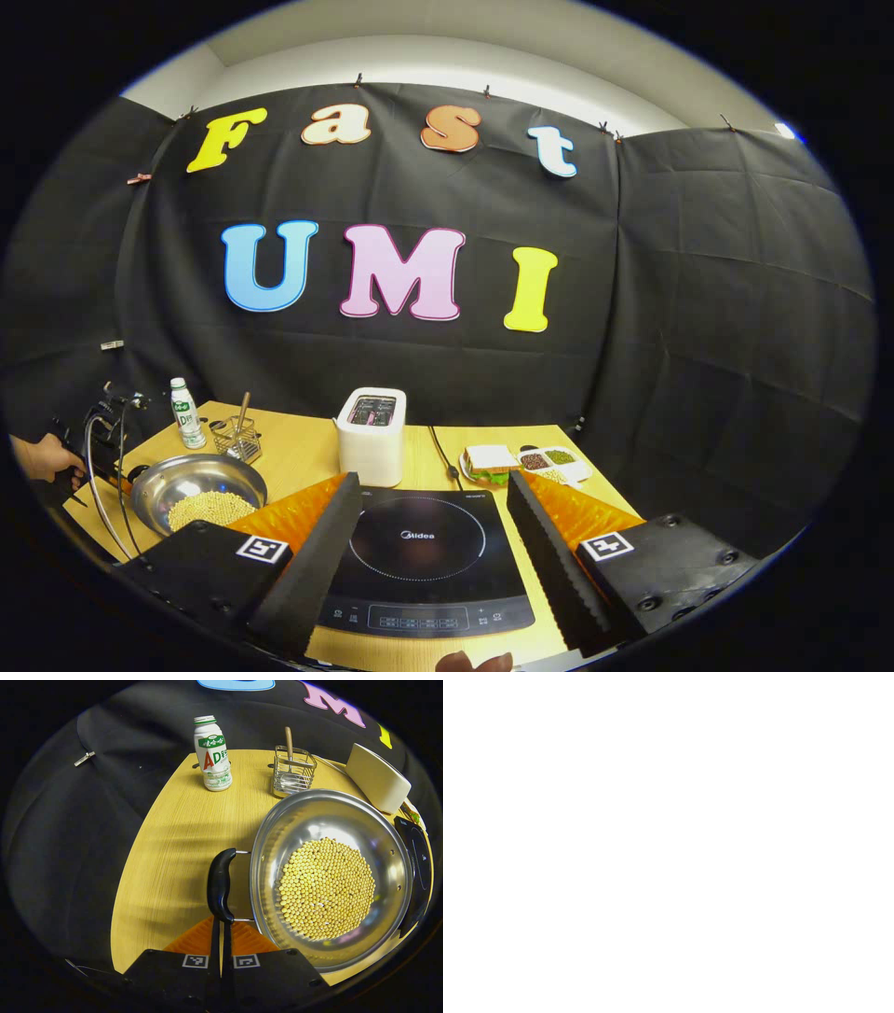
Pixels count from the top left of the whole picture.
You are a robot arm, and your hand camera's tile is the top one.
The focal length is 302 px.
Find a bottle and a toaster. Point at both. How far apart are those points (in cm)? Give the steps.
Bottle: at (184, 413), depth ~ 51.8 cm
Toaster: at (370, 435), depth ~ 51.6 cm
Gap across the image ~ 48.0 cm
Depth gap = 51.8 - 51.6 = 0.2 cm
Distance = sqrt(gap across the image**2 + depth gap**2) = sqrt(48.0**2 + 0.2**2) = 48.0 cm
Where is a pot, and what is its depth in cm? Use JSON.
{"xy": [198, 484], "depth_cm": 39.0}
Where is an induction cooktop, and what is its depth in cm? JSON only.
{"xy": [421, 559], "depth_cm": 31.1}
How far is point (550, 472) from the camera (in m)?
0.572
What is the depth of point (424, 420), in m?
1.011
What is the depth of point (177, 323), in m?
0.751
